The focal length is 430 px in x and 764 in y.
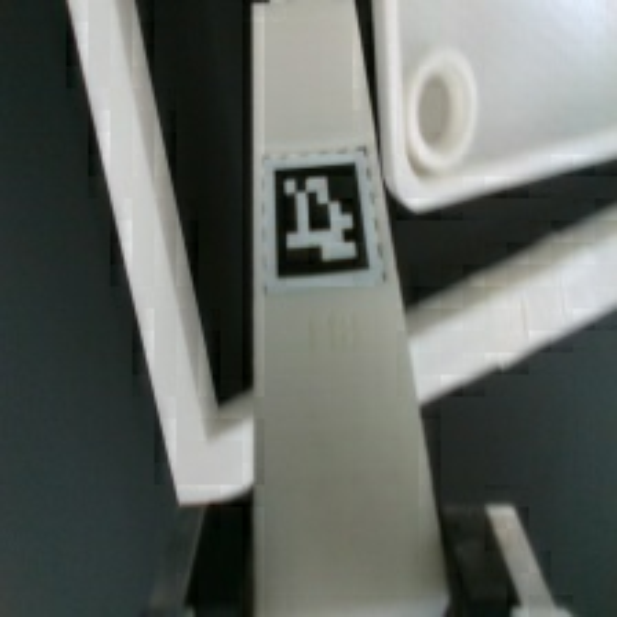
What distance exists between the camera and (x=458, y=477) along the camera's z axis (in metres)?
0.268

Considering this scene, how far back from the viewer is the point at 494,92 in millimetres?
236

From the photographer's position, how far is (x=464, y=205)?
24.5 cm

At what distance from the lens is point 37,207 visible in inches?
9.34

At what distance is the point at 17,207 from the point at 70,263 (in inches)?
1.23

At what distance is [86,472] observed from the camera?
0.258 m

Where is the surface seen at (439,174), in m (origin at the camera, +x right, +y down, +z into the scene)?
(0.063, -0.036, 0.218)

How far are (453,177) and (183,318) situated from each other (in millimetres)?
142

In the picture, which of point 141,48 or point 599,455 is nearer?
point 141,48

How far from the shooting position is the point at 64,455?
256mm

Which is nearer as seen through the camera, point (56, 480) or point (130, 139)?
point (130, 139)

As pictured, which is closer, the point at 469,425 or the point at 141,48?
the point at 141,48

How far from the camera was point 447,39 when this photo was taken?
0.760 ft

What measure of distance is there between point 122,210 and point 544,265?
0.700 feet

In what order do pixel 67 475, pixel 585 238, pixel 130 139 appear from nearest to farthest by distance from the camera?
pixel 130 139 → pixel 585 238 → pixel 67 475

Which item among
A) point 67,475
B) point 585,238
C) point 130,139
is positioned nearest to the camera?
point 130,139

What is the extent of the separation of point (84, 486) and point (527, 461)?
0.268m

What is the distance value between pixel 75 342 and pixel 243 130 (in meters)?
0.117

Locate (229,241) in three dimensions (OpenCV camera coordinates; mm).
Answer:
(-47, -20, 244)

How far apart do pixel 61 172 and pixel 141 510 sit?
11.8 centimetres

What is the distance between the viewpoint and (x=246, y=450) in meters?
0.228

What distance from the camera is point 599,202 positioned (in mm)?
246

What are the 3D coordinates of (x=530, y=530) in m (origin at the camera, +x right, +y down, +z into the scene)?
(0.137, 0.080, 0.275)
